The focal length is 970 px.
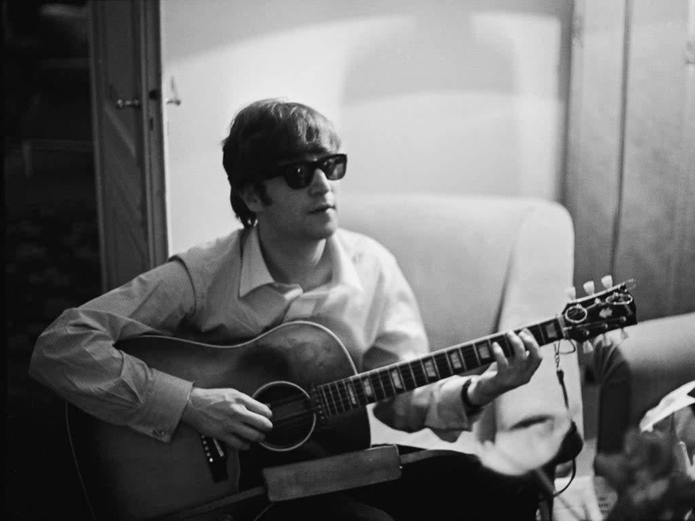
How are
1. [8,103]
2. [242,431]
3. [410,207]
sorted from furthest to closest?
[8,103]
[410,207]
[242,431]

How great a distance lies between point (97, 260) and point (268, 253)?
260cm

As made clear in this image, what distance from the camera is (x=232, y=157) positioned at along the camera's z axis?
6.68 ft

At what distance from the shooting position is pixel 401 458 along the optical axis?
1859mm

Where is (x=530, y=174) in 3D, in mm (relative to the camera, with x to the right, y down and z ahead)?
(518, -244, 2748)

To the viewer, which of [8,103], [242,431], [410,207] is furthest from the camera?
[8,103]

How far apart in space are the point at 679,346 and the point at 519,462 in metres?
0.47

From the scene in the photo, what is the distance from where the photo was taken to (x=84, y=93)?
7.10 metres

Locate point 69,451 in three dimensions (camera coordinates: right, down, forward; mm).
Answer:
(-769, 528, 2684)

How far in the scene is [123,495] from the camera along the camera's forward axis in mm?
1901

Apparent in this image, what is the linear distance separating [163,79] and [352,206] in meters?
0.54

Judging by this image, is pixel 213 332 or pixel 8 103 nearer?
pixel 213 332

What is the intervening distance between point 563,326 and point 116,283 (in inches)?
75.5

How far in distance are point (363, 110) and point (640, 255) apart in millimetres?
841

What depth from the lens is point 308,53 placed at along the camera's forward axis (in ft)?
8.48

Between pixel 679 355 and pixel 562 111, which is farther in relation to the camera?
pixel 562 111

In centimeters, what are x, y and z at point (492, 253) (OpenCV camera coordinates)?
(34, -2, 229)

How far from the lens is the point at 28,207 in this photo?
17.3ft

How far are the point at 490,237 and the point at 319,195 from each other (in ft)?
1.72

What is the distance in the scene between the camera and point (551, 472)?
1907mm

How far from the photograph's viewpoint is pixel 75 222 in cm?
503

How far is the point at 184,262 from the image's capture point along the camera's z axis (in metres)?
1.99

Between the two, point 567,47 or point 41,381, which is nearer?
point 41,381
